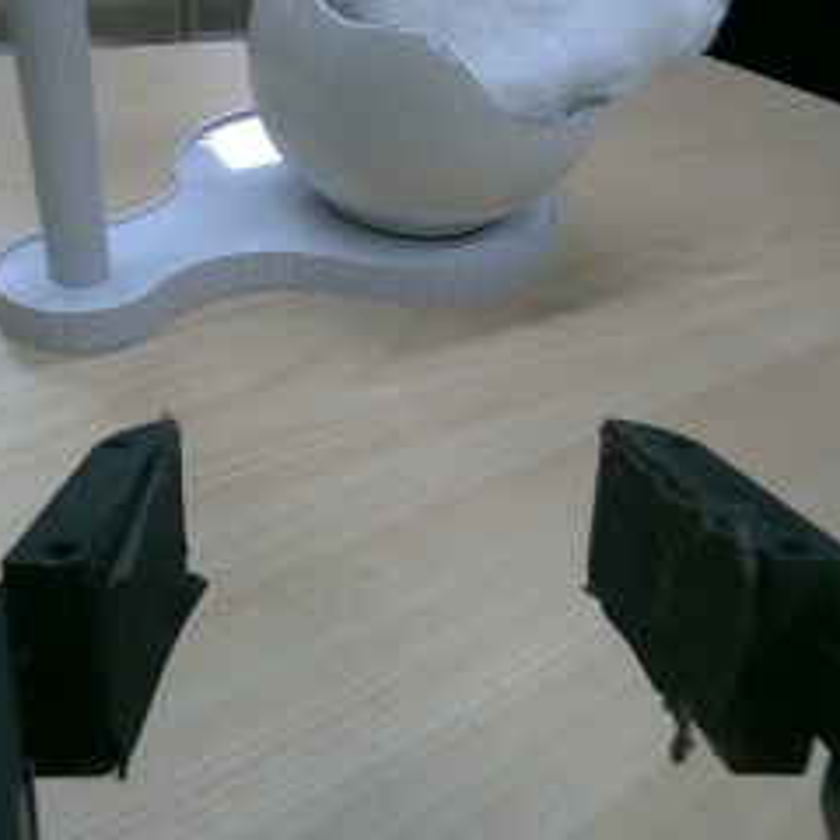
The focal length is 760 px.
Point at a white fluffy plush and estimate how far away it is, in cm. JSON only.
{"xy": [558, 54], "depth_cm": 25.4}
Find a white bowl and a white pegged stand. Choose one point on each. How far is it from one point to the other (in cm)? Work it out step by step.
White bowl: at (386, 127), depth: about 24.3 cm
White pegged stand: at (96, 278), depth: about 24.6 cm
Difference in the image plane: about 10.5 cm
Depth difference = 24.6 - 24.3 = 0.3 cm
Distance = sqrt(difference in the image plane^2 + depth difference^2) = sqrt(10.5^2 + 0.3^2) = 10.5 cm
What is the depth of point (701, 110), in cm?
51.6
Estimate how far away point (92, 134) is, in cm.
22.2
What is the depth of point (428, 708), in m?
0.160
